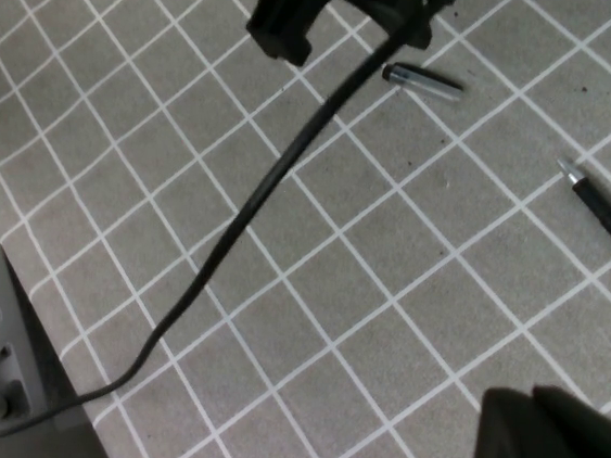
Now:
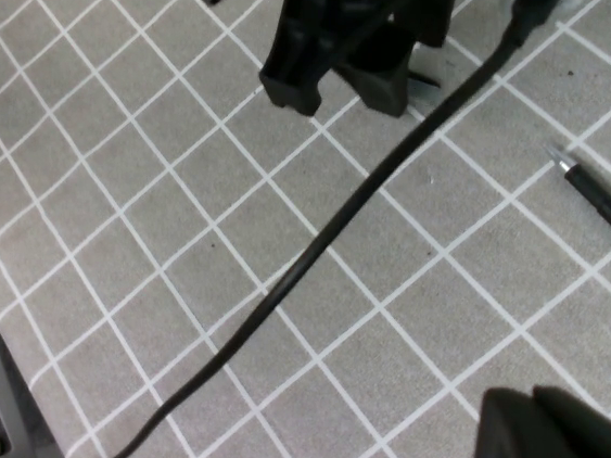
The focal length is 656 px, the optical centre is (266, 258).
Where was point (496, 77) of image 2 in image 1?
[514, 88]
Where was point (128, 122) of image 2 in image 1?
[160, 110]
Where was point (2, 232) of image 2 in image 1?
[36, 210]
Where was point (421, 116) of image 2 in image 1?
[441, 122]
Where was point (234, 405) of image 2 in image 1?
[253, 384]
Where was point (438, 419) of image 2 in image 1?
[442, 407]
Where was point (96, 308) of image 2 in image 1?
[124, 287]
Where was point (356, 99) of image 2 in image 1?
[380, 101]
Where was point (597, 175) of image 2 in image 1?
[603, 188]
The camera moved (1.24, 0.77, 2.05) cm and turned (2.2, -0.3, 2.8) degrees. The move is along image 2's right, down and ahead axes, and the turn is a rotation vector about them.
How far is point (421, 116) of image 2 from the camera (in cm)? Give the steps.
Match in image 1: (441, 122)
Lens distortion: small
With the camera's turn undone = (441, 122) rotated by (-2.2, 0.3, -2.8) degrees = (437, 140)
Disparity in y = 140 − 116 = 24 px
Pixels from centre = 140 − 258 = -118 px
Depth = (focal length × move down − pixels from centre × move ahead) / disparity = (656 × 0.77 − (-118) × 2.05) / 24 = (505.12 − (-241.9)) / 24 = 747.02 / 24 = 31.1 cm
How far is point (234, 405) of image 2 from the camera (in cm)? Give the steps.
Match in image 1: (253, 384)
Lens distortion: small
With the camera's turn undone = (253, 384) rotated by (-2.2, 0.3, -2.8) degrees = (263, 411)
Disparity in x = 263 − 234 = 29 px
Pixels from centre = 263 − 266 = -3 px
Depth = (focal length × move right − pixels from centre × move ahead) / disparity = (656 × 1.24 − (-3) × 2.05) / 29 = (813.44 − (-6.15)) / 29 = 819.59 / 29 = 28.3 cm
